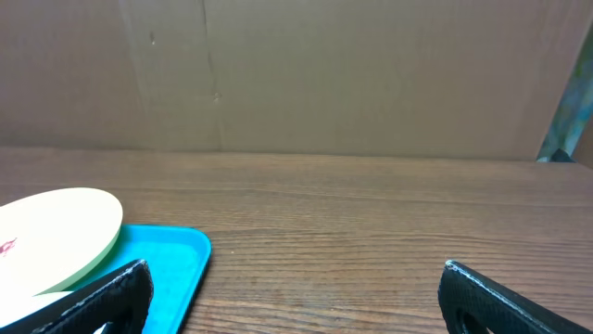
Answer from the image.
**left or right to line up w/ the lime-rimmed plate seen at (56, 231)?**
left

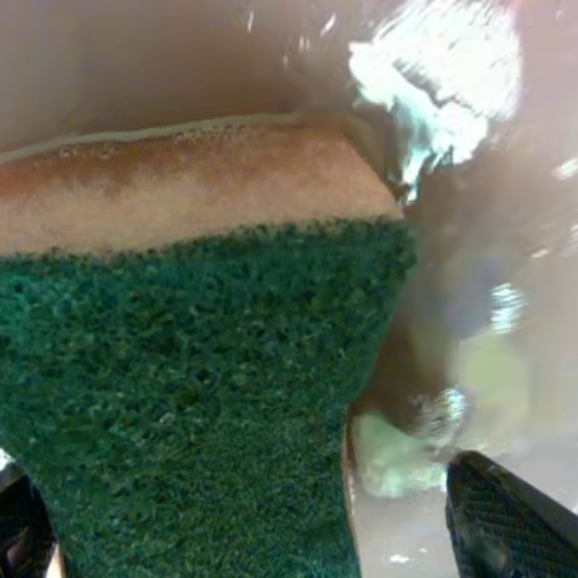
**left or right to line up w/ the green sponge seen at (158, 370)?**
left

